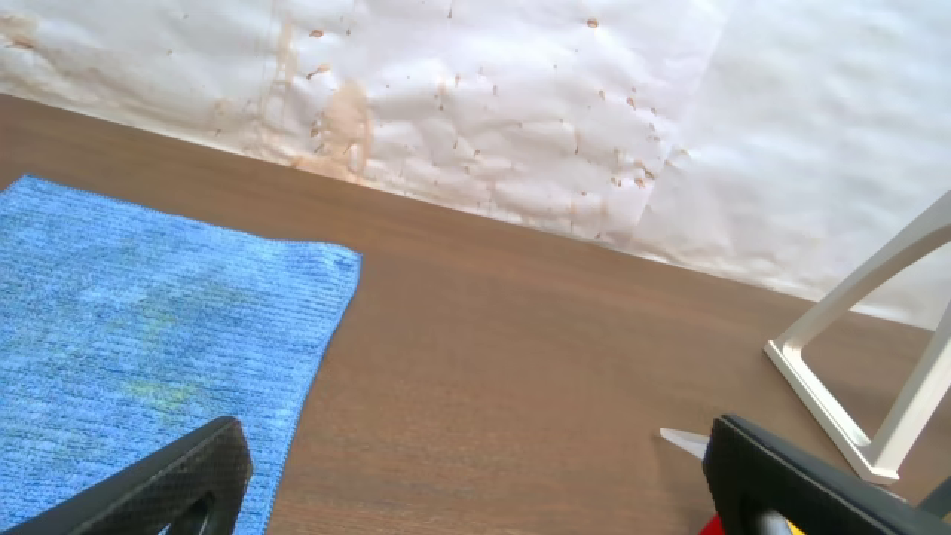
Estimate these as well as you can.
Q1. Lateral shift needed to align the end effector with the blue cloth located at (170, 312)?
(1) right 22.1 cm
(2) left 22.1 cm
A1. (2) left 22.1 cm

Q2. How far forward must the end effector still travel before its fingertips draw even with the blue cloth?
(1) 4.3 cm
(2) 2.0 cm
(3) 20.2 cm
(4) 9.3 cm
A2. (3) 20.2 cm

